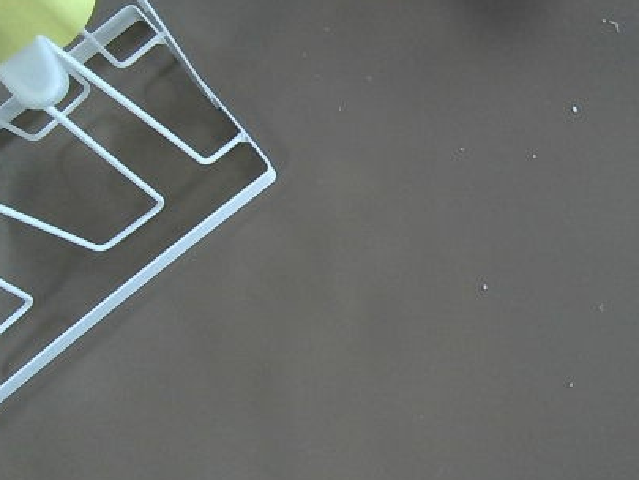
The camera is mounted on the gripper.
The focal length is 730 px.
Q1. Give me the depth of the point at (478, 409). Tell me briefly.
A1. The point at (478, 409) sits about 0.364 m away.

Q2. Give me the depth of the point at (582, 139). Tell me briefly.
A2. The point at (582, 139) sits about 0.391 m away.

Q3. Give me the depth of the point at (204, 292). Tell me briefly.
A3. The point at (204, 292) sits about 0.400 m away.

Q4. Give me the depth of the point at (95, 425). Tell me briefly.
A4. The point at (95, 425) sits about 0.391 m away.

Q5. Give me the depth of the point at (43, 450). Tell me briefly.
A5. The point at (43, 450) sits about 0.392 m away.

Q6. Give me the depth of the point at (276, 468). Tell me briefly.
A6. The point at (276, 468) sits about 0.372 m away.

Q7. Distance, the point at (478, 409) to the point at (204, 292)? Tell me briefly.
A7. Around 0.158 m, point to point.

